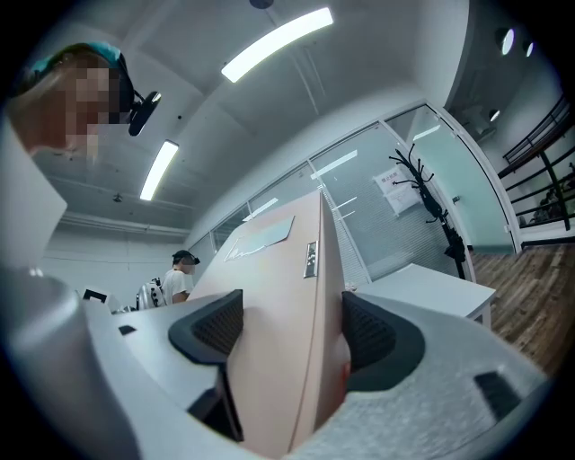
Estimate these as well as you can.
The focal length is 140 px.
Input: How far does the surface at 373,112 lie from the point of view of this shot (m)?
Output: about 1.27 metres
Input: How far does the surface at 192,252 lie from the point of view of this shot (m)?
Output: about 2.61 metres
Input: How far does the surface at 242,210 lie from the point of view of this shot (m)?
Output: about 2.04 metres
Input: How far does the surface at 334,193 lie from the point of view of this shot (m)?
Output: about 1.44 metres
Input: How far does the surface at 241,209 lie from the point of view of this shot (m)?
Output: about 2.06 metres
